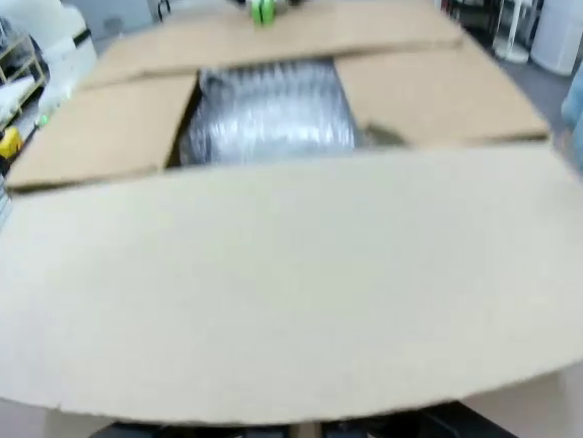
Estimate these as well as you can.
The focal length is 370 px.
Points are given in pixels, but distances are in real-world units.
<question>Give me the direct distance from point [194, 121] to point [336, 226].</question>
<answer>164 millimetres</answer>
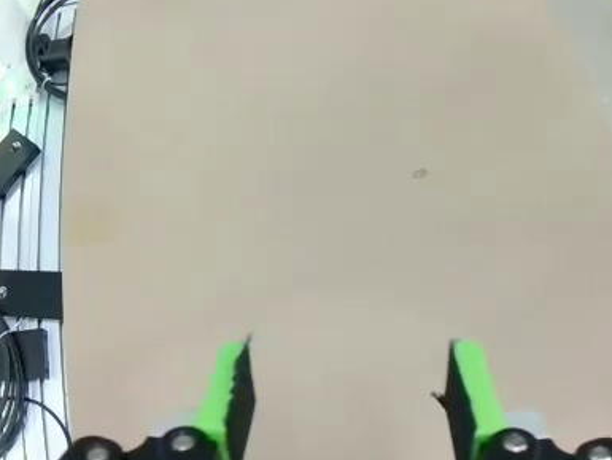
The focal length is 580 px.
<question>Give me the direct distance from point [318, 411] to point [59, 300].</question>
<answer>361 millimetres</answer>
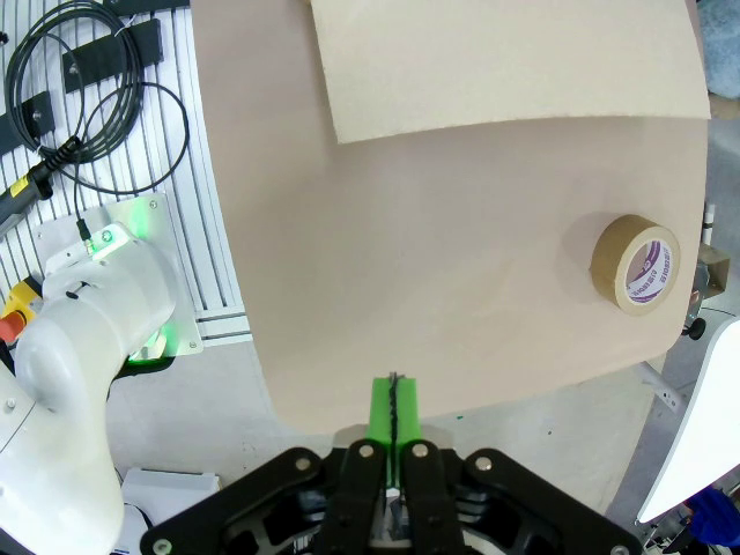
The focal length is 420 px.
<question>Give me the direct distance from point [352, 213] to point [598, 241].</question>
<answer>284 millimetres</answer>
